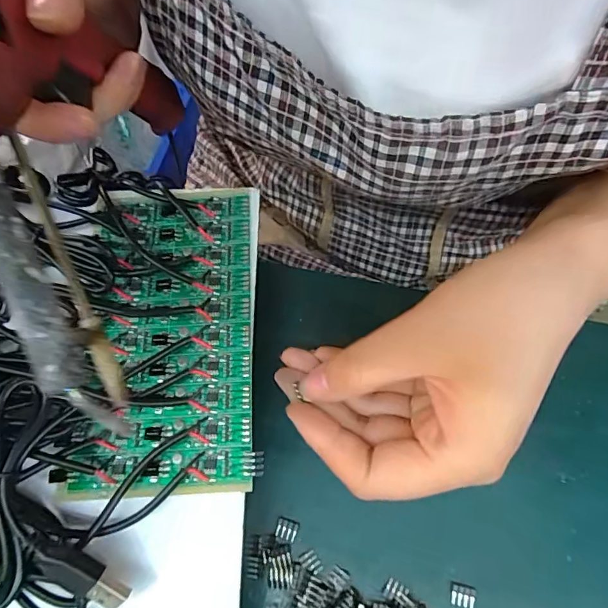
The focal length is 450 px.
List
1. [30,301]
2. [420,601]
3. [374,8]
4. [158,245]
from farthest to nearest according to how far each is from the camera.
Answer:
[158,245] → [420,601] → [374,8] → [30,301]

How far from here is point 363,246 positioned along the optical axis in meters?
0.344

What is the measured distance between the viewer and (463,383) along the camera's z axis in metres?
0.149

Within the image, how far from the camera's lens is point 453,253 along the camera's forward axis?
1.062ft

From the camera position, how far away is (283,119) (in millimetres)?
196

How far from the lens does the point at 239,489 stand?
18.1 centimetres

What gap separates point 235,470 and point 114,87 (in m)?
0.174

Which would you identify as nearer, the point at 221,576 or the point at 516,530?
the point at 221,576

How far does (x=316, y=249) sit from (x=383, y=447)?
23.7cm

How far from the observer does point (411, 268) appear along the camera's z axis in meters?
0.338

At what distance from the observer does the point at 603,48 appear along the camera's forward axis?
13.7 cm

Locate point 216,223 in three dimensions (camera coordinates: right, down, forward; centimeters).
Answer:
(-4.4, -4.0, 22.4)

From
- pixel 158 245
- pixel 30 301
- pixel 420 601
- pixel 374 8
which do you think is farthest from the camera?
pixel 158 245

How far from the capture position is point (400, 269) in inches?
13.43

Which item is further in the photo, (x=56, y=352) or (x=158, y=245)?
(x=158, y=245)

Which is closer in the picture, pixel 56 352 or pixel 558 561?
pixel 56 352

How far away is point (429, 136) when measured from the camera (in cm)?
16.3

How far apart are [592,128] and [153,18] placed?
0.198 metres

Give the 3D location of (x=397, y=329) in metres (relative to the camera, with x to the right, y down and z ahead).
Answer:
(0.034, 0.009, 0.164)

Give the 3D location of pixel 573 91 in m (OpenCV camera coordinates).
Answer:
(0.090, -0.071, 0.149)

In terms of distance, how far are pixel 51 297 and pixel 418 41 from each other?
0.482 ft

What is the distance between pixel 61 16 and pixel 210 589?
0.220 m
